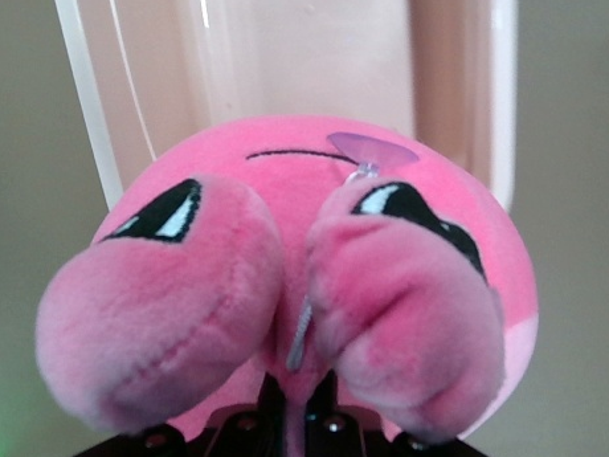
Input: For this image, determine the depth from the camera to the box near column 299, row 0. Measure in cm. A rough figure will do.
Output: 38 cm or so.
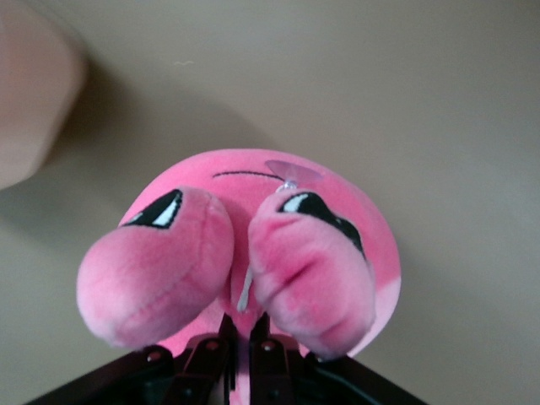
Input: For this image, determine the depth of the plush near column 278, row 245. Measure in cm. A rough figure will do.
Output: 11 cm or so.
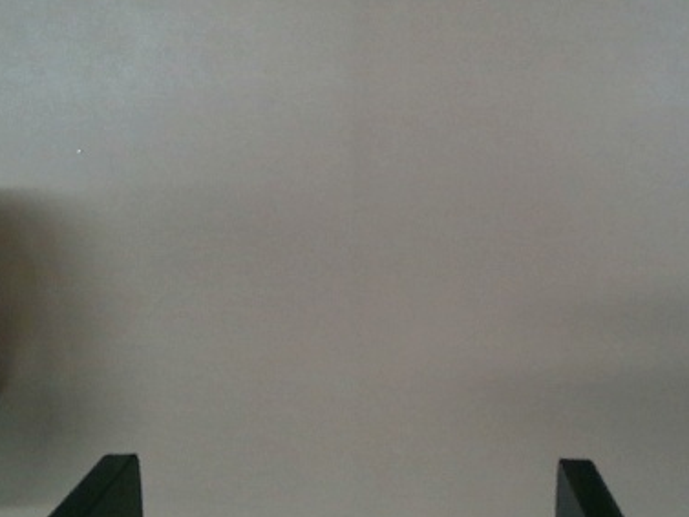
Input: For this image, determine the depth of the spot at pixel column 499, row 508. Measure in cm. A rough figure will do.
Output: 61 cm or so.
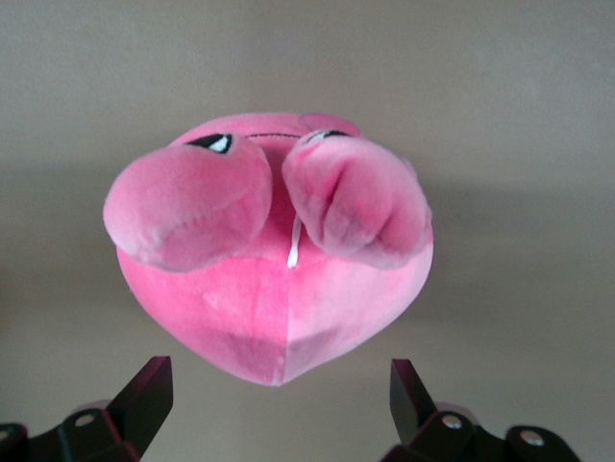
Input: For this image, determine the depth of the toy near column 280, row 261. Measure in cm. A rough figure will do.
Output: 15 cm or so.
